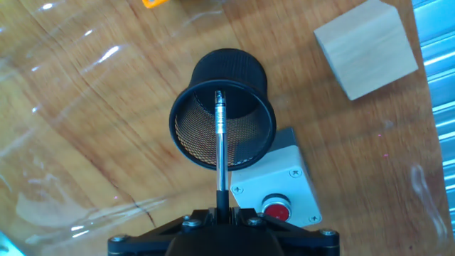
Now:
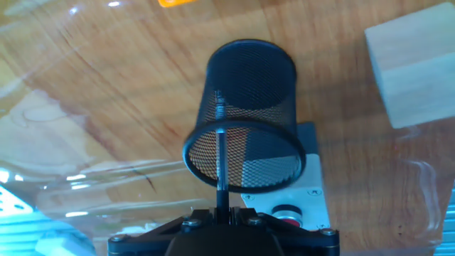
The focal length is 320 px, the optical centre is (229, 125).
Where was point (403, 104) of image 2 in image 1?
[351, 73]
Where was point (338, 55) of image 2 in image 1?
[298, 56]
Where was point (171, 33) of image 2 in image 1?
[161, 53]
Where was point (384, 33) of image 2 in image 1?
[327, 27]
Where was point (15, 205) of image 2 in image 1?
out of view
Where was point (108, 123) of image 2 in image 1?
[111, 151]
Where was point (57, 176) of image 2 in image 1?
[62, 222]
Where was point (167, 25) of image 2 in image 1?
[157, 46]
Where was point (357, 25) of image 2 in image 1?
[307, 28]
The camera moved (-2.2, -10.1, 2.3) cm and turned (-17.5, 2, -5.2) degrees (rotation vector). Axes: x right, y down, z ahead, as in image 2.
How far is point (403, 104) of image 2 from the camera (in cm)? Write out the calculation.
In image 1: (351, 73)
Lens distortion: small
Without the rotation = (351, 73) rotated by (17.5, -2, 5.2) degrees = (359, -22)
Shift in y = -22 - 104 = -126 px
Pixels from centre = -22 - 125 = -147 px
Depth = (focal length * move down - pixels from centre * move ahead) / shift = (320 * (-10.1) - (-147) * 2.3) / (-126) = (-3232 - (-338.1)) / (-126) = -2893.9 / (-126) = 23.0 cm
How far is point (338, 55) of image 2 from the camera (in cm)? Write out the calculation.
In image 1: (298, 56)
Lens distortion: small
Without the rotation = (298, 56) rotated by (17.5, -2, 5.2) degrees = (305, -49)
Shift in y = -49 - 55 = -104 px
Pixels from centre = -49 - 125 = -174 px
Depth = (focal length * move down - pixels from centre * move ahead) / shift = (320 * (-10.1) - (-174) * 2.3) / (-104) = (-3232 - (-400.2)) / (-104) = -2831.8 / (-104) = 27.2 cm
